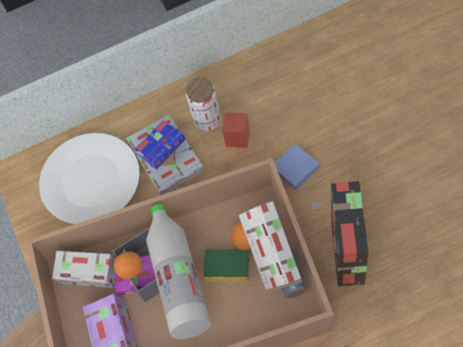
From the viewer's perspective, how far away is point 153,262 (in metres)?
1.75

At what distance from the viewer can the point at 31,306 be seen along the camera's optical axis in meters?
2.66

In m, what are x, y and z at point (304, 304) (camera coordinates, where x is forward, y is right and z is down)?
(1.814, 0.166, 0.299)

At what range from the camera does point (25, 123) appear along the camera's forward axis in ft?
6.57

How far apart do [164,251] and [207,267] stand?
5.81 inches

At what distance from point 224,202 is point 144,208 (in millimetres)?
210

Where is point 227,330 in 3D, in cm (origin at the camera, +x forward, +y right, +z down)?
(180.7, -0.9, 35.5)

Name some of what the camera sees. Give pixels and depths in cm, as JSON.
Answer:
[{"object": "bottle", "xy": [176, 277], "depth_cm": 169.7}, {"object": "sponge", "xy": [226, 265], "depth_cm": 183.7}]

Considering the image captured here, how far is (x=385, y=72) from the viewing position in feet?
6.79

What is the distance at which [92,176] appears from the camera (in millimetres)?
2025

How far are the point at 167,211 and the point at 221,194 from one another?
5.29 inches

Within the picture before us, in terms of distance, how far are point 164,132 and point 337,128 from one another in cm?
43.6

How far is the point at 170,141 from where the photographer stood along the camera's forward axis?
1953mm

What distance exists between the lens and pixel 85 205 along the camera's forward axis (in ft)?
6.53

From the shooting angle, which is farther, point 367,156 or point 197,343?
point 367,156

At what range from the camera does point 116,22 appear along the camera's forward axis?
3.17m

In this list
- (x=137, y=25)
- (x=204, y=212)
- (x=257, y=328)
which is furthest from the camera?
(x=137, y=25)

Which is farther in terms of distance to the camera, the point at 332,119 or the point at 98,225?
the point at 332,119
